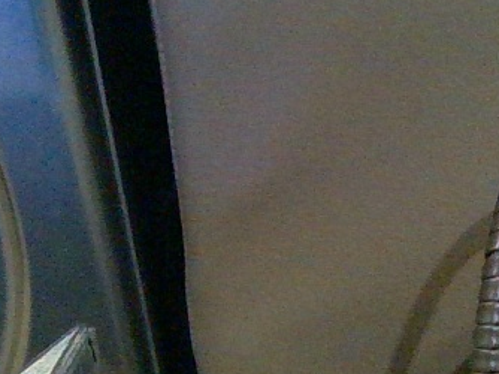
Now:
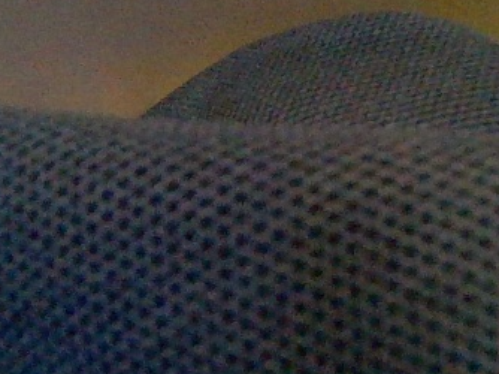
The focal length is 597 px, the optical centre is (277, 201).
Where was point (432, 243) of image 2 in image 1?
out of view
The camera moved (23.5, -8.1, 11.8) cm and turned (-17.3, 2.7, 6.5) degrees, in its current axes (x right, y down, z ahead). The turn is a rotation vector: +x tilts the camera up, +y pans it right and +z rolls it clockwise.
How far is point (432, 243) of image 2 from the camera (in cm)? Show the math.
Match in image 1: out of view, so can't triangulate
Depth by eye ≈ 5.4 cm
